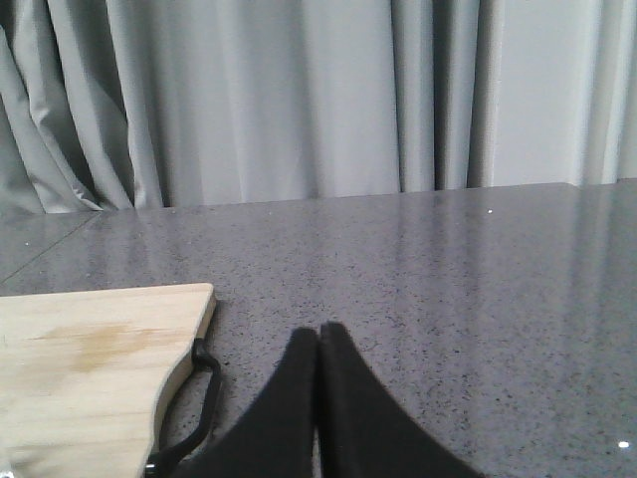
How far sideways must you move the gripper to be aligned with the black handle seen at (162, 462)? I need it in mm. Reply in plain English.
72 mm to the left to line up with the black handle seen at (162, 462).
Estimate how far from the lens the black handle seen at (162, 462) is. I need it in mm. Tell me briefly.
About 223 mm from the camera.
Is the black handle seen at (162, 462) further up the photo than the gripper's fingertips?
No.
